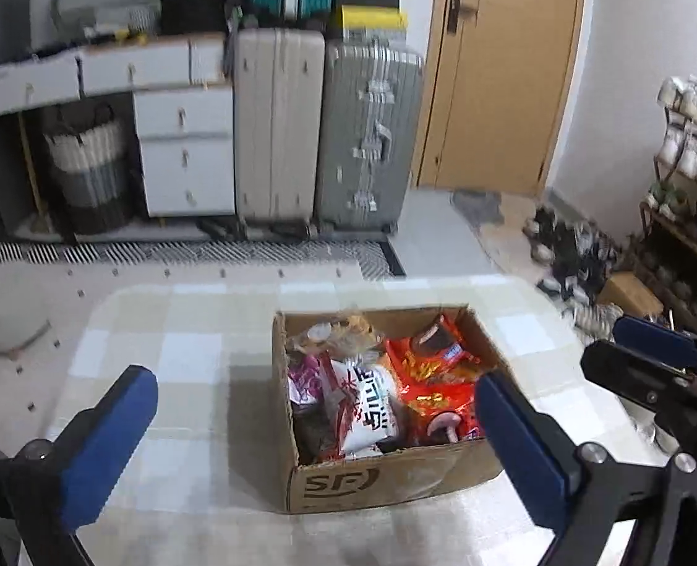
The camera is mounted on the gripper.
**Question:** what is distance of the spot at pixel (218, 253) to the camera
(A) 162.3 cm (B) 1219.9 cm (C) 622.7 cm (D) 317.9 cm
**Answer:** A

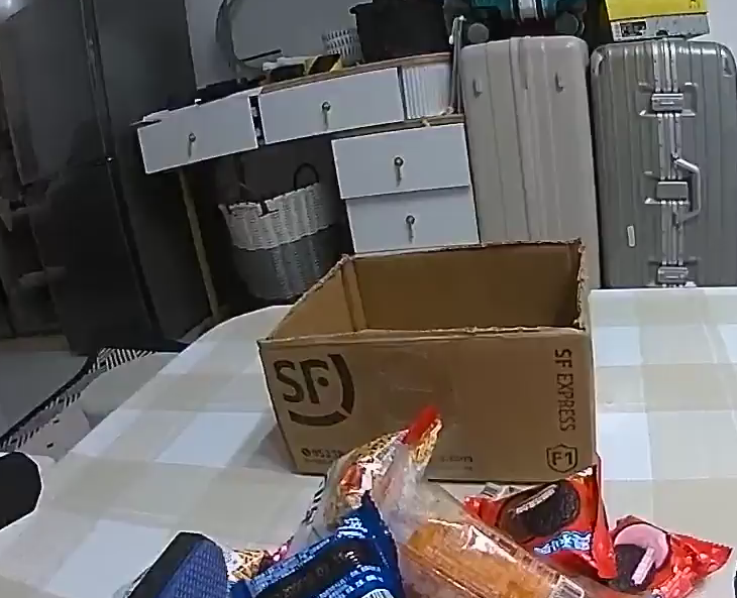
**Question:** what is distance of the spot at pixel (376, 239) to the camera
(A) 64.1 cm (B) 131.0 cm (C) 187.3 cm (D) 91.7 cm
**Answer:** C

